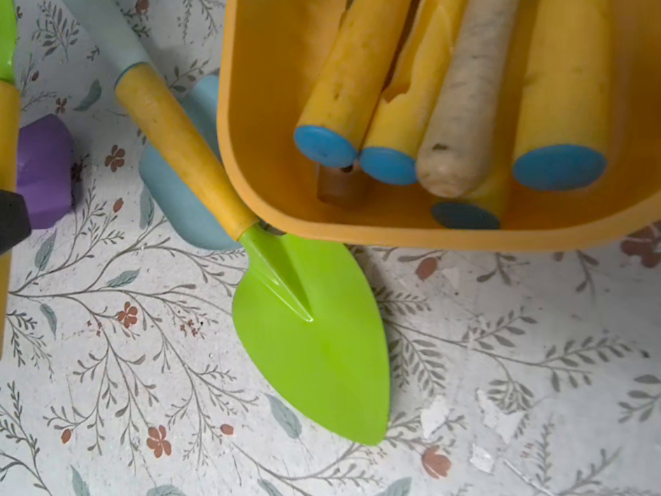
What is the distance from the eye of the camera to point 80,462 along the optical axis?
0.280 metres

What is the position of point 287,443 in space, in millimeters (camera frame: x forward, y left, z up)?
(238, 23, -94)

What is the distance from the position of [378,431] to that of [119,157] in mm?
223

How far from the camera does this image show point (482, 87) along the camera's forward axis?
17.0cm

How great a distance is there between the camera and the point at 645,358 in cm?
19.7

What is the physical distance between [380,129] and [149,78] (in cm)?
13.2

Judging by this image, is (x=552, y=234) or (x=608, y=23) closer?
(x=552, y=234)

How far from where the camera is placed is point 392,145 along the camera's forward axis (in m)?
0.179

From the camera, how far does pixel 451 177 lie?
0.542 ft

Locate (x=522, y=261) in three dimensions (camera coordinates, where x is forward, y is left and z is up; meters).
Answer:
(0.215, -0.078, -0.006)

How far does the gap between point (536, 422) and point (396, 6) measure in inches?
6.56

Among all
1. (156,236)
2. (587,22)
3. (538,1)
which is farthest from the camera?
(156,236)

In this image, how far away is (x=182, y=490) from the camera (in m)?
0.254

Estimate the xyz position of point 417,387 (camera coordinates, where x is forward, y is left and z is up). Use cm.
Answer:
(22.2, -3.8, -6.0)

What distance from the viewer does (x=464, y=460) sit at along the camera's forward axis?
211 mm

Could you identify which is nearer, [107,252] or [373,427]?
[373,427]

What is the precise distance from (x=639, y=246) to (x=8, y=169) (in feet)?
0.807

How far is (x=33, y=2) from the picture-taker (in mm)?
343

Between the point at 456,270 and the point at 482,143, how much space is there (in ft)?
0.227

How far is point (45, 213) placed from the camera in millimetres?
296

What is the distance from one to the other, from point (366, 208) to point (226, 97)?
7.9 centimetres

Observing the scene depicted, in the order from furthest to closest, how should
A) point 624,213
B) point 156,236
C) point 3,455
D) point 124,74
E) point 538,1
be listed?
point 3,455
point 156,236
point 124,74
point 538,1
point 624,213

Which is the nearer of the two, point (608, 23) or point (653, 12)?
point (608, 23)
